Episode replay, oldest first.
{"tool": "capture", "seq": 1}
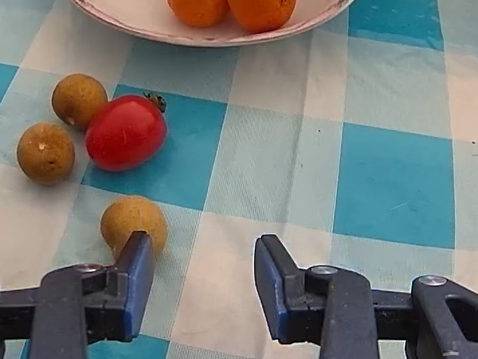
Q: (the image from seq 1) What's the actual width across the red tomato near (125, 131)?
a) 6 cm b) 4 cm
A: b)
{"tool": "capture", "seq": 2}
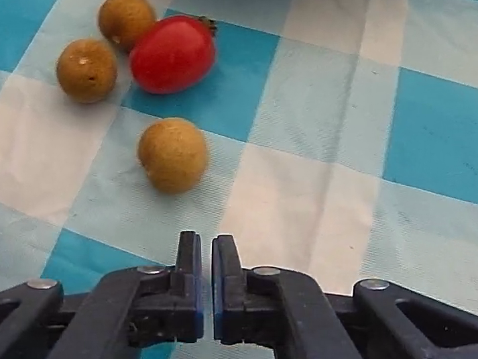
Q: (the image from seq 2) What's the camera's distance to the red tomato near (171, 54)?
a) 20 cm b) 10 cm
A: a)
